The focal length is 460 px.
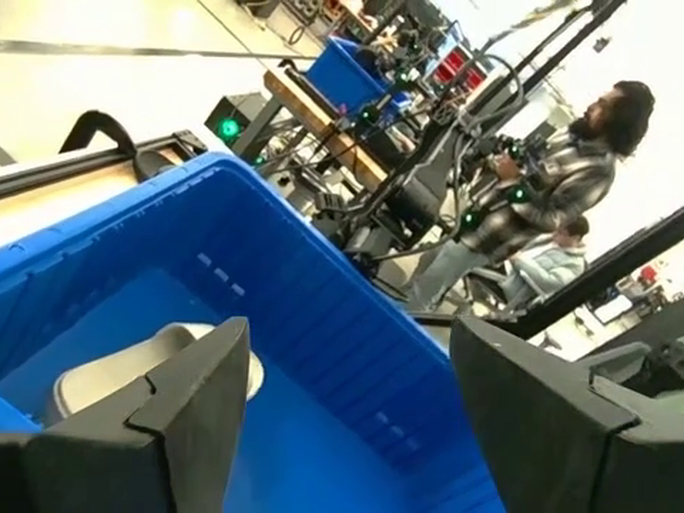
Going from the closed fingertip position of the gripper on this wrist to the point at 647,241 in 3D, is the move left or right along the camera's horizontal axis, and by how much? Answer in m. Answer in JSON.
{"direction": "right", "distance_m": 0.485}

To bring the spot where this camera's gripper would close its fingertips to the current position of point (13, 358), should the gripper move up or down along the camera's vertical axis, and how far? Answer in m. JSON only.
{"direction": "down", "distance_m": 0.071}

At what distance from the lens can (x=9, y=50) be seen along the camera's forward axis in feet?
6.904

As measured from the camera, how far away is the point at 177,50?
3424 mm

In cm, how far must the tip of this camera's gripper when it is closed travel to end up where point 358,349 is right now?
57.8

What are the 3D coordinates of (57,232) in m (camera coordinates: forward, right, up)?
(0.309, -0.198, 0.016)

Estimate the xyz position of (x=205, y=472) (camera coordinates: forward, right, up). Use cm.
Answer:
(7.2, -2.2, -3.5)

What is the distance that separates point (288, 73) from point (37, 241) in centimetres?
192.4

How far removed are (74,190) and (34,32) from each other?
238.6cm

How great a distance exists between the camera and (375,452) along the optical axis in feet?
2.363

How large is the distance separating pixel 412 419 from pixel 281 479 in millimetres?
222

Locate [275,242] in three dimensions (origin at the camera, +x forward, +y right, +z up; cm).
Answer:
(65.3, -9.5, 1.9)

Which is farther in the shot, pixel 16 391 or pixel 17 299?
pixel 16 391

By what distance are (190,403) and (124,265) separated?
1.632ft

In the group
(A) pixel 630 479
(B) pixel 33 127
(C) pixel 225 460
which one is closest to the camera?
(A) pixel 630 479

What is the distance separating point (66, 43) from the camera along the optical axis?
2.470 metres

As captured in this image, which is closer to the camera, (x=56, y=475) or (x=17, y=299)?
(x=56, y=475)

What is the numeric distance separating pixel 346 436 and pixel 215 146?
2.158ft

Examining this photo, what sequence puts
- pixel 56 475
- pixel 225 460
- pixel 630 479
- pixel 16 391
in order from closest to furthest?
1. pixel 56 475
2. pixel 630 479
3. pixel 225 460
4. pixel 16 391

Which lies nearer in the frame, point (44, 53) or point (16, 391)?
point (16, 391)

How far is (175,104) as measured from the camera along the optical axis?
9.379 feet

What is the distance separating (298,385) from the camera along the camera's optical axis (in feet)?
2.312

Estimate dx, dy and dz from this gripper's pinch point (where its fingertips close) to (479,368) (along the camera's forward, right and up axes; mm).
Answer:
(-16, 23, -3)

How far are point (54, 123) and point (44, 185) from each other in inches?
68.09

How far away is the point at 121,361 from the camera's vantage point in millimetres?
412

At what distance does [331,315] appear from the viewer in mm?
672

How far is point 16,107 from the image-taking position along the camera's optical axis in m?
1.889
